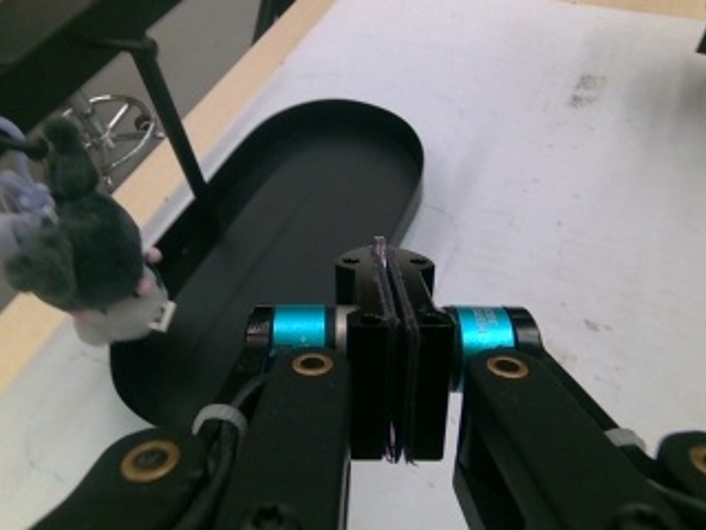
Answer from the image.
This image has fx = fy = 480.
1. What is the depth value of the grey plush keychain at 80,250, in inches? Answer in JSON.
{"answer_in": 8.8}
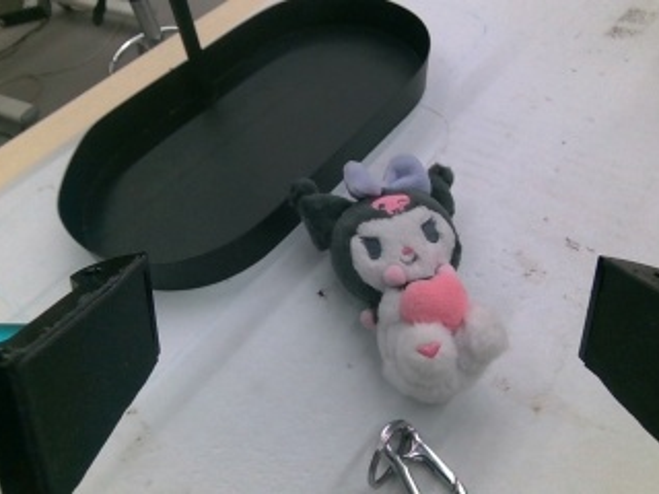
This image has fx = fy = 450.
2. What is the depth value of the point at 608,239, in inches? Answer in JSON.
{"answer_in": 10.1}
